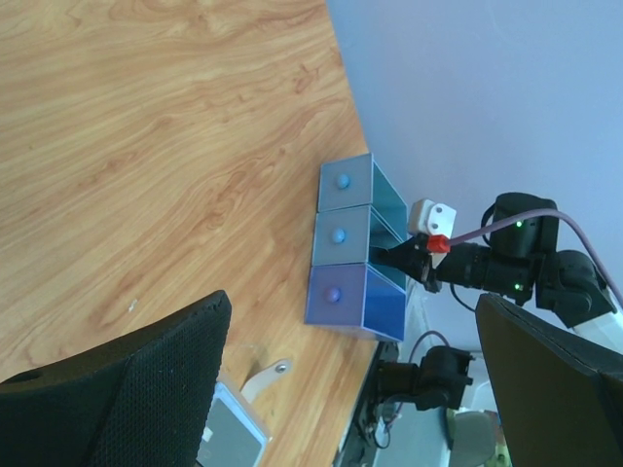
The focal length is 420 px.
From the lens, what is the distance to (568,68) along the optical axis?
0.59m

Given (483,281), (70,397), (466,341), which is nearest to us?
(70,397)

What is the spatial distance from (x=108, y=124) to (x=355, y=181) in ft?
1.02

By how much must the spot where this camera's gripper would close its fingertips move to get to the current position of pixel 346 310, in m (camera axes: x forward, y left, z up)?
(0.346, -0.027, -0.071)

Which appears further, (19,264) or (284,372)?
(284,372)

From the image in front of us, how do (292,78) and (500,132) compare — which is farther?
(500,132)

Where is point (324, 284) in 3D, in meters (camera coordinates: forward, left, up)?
(0.520, -0.017, -0.063)

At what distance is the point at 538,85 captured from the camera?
0.62 metres

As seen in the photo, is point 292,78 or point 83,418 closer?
point 83,418

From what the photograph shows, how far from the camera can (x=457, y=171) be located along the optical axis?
74.8cm

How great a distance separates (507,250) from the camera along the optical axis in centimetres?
46.4

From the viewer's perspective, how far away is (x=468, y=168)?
737 mm

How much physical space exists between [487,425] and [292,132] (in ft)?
3.24

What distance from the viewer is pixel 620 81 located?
22.67 inches

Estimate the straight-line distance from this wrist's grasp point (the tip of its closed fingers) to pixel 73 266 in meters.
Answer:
0.21

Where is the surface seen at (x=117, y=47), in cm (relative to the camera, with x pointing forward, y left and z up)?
(32.3, 14.1, 13.7)

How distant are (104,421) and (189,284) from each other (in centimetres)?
29.3

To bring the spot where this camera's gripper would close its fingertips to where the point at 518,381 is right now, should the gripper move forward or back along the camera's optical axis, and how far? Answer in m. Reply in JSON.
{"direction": "back", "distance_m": 0.047}

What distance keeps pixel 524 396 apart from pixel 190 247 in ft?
1.02

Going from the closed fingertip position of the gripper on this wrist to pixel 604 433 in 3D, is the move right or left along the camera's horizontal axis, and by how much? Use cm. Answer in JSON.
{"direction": "right", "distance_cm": 3.4}

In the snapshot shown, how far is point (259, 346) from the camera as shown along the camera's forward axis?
1.421 feet

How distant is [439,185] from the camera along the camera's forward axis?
77.5 cm

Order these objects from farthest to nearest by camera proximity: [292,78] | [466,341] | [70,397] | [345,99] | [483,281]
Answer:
[466,341]
[345,99]
[292,78]
[483,281]
[70,397]

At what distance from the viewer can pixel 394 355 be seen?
756mm

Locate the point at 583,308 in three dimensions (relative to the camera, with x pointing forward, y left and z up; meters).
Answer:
(0.437, -0.304, -0.084)

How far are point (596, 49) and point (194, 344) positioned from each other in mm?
702

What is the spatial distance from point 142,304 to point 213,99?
0.20 meters
